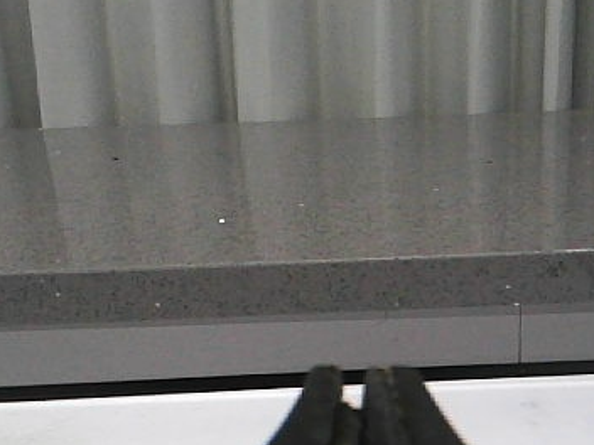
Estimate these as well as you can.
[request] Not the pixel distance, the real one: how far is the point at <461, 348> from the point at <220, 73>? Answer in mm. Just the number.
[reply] 616
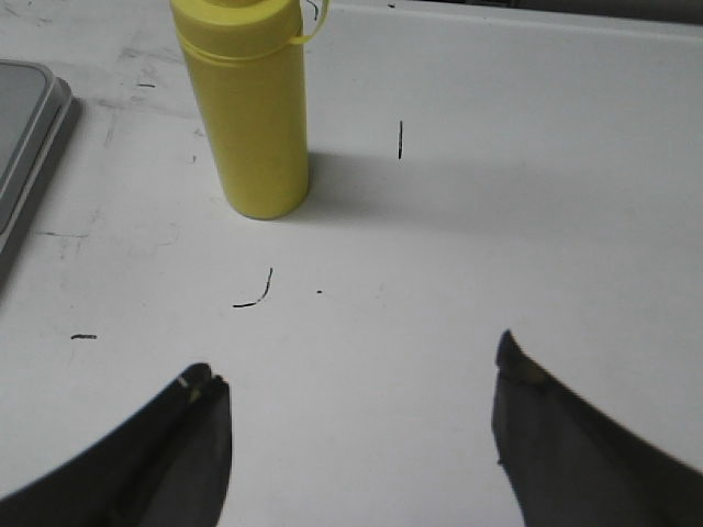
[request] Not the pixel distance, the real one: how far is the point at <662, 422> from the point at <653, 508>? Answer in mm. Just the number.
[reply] 312
